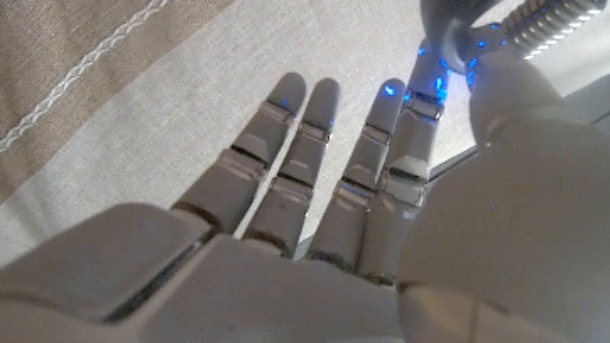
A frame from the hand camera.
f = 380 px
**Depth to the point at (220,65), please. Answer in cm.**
Roughly 57.6 cm from the viewpoint.

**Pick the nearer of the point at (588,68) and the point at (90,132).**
The point at (90,132) is closer.

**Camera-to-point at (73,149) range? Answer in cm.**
About 60.8 cm from the camera.

